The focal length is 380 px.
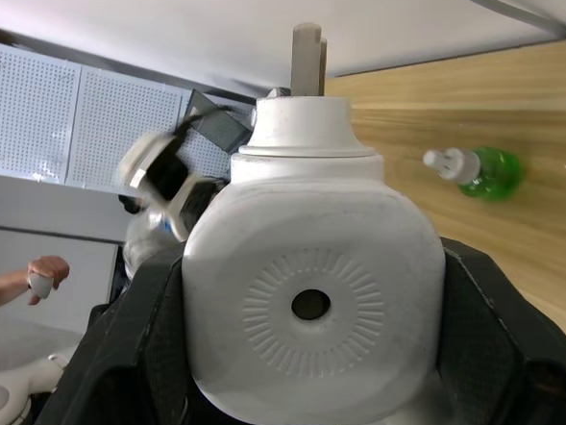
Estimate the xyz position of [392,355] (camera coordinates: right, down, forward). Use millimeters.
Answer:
(23, 31, 82)

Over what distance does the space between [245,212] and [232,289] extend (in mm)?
16

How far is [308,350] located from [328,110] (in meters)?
0.05

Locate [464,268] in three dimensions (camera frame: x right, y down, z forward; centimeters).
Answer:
(3.6, 1.1, 7.5)

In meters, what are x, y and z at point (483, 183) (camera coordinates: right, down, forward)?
(0.163, -0.024, 0.308)

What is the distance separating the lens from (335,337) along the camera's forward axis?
0.08m

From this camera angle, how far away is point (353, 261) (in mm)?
77

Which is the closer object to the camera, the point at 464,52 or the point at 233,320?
the point at 233,320

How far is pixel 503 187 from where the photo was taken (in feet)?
1.06

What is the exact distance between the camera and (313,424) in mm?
84

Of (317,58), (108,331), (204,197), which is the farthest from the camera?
(204,197)

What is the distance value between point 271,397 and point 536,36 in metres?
0.41

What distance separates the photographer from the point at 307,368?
8.3 cm

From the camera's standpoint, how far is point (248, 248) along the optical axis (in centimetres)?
7.5

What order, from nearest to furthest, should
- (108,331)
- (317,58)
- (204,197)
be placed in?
1. (108,331)
2. (317,58)
3. (204,197)

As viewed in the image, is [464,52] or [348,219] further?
[464,52]

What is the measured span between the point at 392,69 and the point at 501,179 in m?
0.28

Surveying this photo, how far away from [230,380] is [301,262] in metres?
0.03

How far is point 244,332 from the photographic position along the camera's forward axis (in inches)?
3.13

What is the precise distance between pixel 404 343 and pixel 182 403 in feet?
0.16

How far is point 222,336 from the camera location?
79mm

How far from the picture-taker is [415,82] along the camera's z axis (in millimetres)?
481
